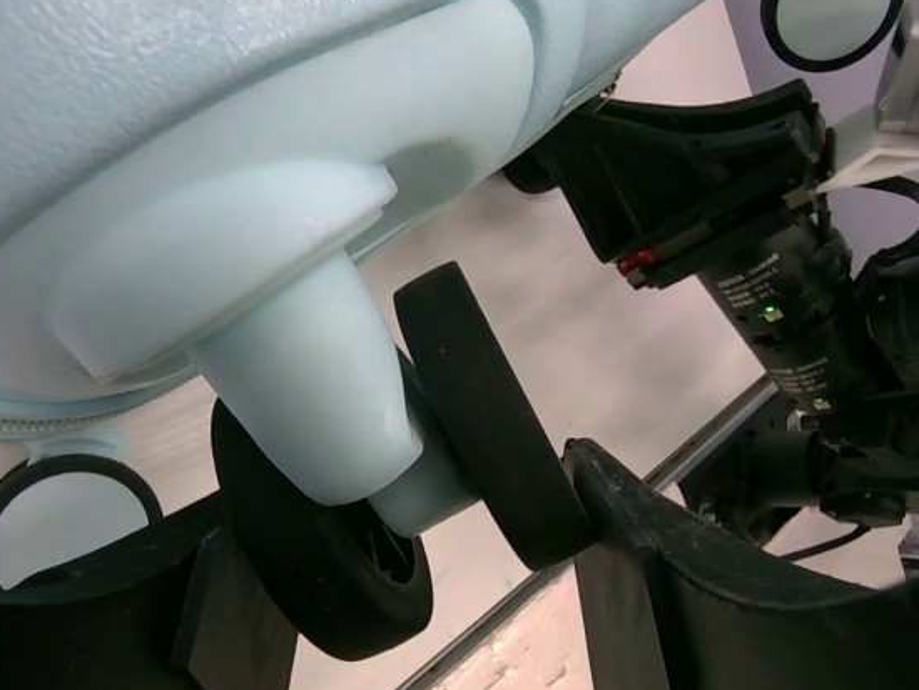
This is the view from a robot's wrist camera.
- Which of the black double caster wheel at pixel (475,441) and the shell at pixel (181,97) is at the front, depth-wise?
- the shell
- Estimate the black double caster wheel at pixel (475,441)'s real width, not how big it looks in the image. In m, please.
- 0.013 meters
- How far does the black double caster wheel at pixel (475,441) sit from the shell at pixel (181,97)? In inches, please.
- 2.3 inches
